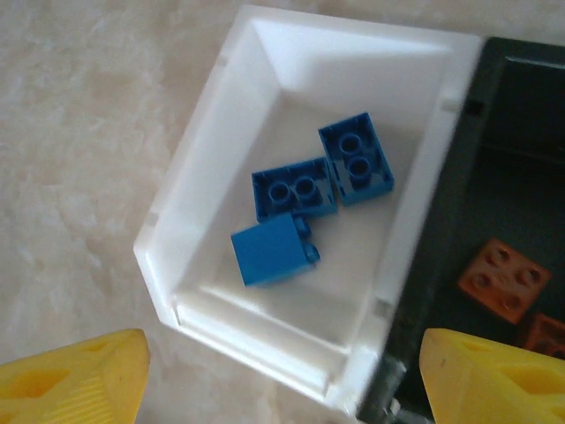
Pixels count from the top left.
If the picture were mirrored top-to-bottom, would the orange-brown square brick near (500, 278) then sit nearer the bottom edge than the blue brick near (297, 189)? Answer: no
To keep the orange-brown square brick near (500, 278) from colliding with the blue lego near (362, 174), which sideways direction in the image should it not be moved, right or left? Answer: left
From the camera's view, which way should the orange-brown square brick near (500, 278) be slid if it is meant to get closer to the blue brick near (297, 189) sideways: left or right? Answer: left
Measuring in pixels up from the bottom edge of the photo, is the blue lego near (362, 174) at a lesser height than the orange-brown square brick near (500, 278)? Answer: no
